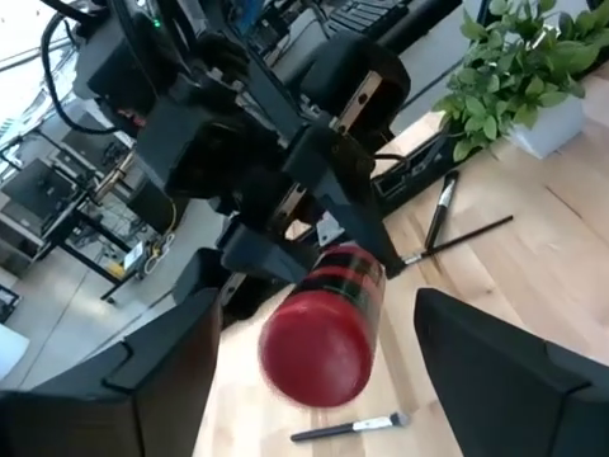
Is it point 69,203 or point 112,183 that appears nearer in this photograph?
point 69,203

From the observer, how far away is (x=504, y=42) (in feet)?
1.284

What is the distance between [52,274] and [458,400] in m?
6.949

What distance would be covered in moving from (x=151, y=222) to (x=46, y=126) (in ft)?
7.377

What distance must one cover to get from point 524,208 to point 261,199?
0.316 meters

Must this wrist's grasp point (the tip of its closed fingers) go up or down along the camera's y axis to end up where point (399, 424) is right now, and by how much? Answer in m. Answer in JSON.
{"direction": "down", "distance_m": 0.152}

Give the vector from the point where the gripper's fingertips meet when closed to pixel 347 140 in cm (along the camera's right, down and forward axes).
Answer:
(1.8, -6.6, 10.7)

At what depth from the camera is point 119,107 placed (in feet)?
0.783

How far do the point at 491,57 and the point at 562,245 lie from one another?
7.30 inches

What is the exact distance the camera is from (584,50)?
36.3 centimetres

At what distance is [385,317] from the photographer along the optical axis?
0.462m

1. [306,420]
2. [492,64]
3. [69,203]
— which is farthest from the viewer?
[69,203]

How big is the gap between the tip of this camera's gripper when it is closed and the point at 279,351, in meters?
0.020

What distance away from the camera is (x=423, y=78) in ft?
9.393

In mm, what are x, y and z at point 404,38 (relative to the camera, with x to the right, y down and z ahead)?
(217, -417, 917)

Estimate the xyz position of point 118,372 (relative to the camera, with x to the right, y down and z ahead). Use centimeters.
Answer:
(-2.9, 2.2, 6.1)

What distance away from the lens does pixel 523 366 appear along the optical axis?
0.068 meters

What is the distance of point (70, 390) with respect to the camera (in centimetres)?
5.6

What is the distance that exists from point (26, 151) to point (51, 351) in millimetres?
2542

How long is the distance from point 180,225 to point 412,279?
4340mm

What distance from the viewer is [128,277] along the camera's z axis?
13.964ft

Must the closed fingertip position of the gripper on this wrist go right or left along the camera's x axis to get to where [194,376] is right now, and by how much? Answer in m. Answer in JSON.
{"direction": "left", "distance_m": 0.027}

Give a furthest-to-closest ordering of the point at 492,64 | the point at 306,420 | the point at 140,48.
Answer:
1. the point at 306,420
2. the point at 492,64
3. the point at 140,48

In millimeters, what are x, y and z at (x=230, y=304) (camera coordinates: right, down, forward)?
(-50, 50, 272)

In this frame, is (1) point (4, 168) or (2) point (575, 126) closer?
(2) point (575, 126)

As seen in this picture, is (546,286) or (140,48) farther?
(546,286)

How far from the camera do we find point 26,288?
5620 mm
